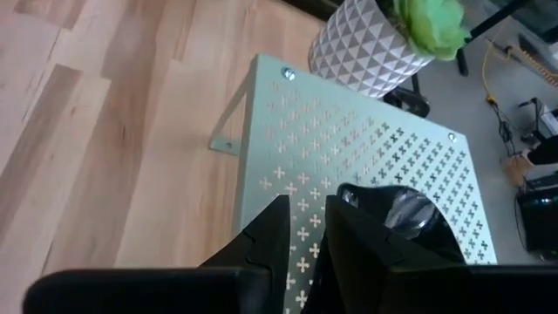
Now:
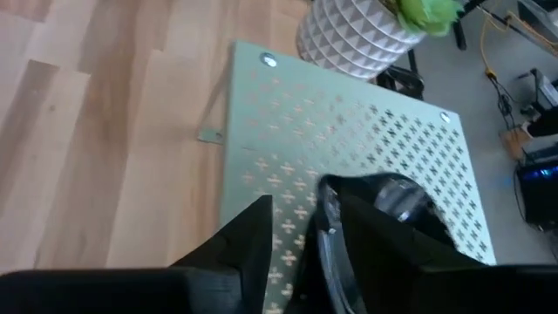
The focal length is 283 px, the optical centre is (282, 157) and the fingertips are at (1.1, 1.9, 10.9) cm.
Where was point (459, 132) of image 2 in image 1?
[466, 152]
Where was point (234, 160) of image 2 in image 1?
[253, 167]
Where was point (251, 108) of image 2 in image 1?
[271, 119]
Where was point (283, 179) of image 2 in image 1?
[299, 187]
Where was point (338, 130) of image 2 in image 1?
[351, 144]
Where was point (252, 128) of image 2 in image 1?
[271, 138]
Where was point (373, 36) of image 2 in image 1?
[384, 57]
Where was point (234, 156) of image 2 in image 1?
[254, 163]
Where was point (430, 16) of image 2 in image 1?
[439, 41]
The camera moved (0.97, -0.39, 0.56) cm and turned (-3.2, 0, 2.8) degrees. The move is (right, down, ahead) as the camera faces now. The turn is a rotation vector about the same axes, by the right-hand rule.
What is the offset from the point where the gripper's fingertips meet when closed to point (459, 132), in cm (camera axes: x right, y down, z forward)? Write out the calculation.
Match in image 1: (466, 152)
Lens distortion: small
With the camera's turn undone = (466, 152) rotated by (3.2, 0, -2.8) degrees = (466, 127)
Disparity in x = 466 - 459 = 7 px, too small to triangulate
Depth by eye: about 24.9 cm
Right of the camera = (x - centre x) * depth / focal length = (459 - 282) * 24.9 / 283 = 15.6 cm
Down from the camera = (y - centre y) * depth / focal length = (132 - 157) * 24.9 / 283 = -2.2 cm
From the fingertips = (right, down, depth) - fingertips = (15.6, -2.2, 24.9) - (1.1, 1.9, 10.9) = (14.5, -4.1, 14.0) cm
If I closed now, would that point be between the fingertips? no
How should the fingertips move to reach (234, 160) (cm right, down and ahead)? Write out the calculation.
Match in image 1: (253, 167)
Lens distortion: small
With the camera's turn undone = (253, 167) rotated by (3.2, 0, -2.8) degrees = (253, 153)
Disparity in x = 253 - 234 = 19 px
Pixels from centre = 253 - 282 = -29 px
Depth = (focal length * move right - pixels from centre * move ahead) / disparity = (283 * 0.97 - (-29) * 0.56) / 19 = (274.51 - (-16.24)) / 19 = 290.75 / 19 = 15.3 cm
Right of the camera = (x - centre x) * depth / focal length = (234 - 282) * 15.3 / 283 = -2.6 cm
Down from the camera = (y - centre y) * depth / focal length = (160 - 157) * 15.3 / 283 = 0.2 cm
From the fingertips = (right, down, depth) - fingertips = (-2.6, 0.2, 15.3) - (1.1, 1.9, 10.9) = (-3.7, -1.7, 4.4) cm
If I closed now, would that point be between the fingertips? no
